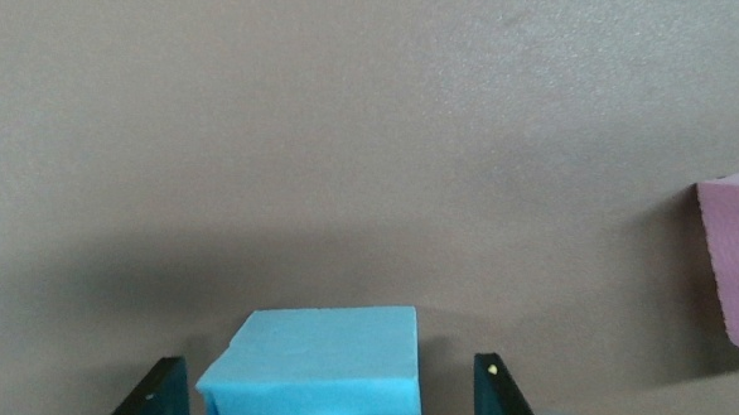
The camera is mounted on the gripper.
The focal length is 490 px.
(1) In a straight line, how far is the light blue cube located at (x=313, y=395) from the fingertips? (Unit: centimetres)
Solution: 4.1 centimeters
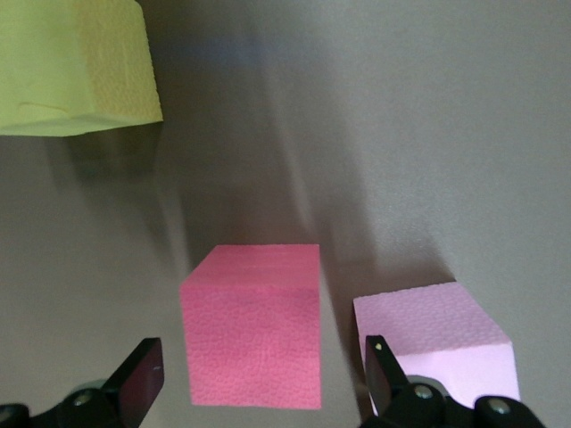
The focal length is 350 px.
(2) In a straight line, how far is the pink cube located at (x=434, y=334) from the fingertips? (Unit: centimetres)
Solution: 7.7 centimeters
